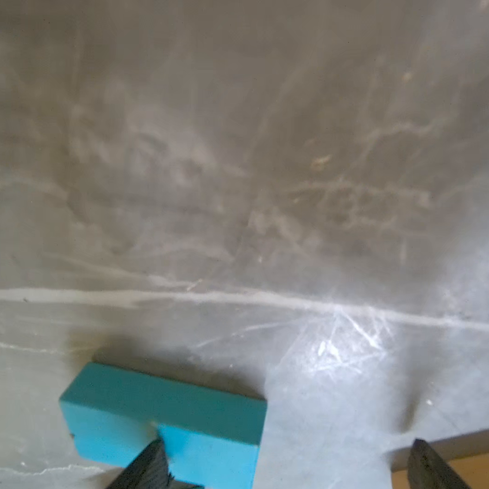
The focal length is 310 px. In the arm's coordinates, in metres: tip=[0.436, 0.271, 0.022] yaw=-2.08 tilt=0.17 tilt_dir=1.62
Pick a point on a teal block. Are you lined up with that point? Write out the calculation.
Teal block: pixel (122, 408)
Where the gripper would land: (282, 416)
Offset right in the image ≈ -0.047 m
Offset up in the image ≈ 0.013 m
Image right, in the arm's axes = (cos(yaw), sin(yaw)) = (cos(-2.08), sin(-2.08)) = (-0.487, -0.873)
Image up, in the arm's axes = (-sin(yaw), cos(yaw)) = (0.873, -0.487)
Move = offset right · image right + offset up · image up = -0.047 · (-0.487, -0.873) + 0.013 · (0.873, -0.487) = (0.034, 0.035) m
Goal = tip + move = (0.436, 0.271) + (0.034, 0.035) = (0.470, 0.306) m
Length of the move = √(0.034² + 0.035²) = 0.049 m
Lined up (within 0.02 m)? 0.049 ≥ 0.02, so no
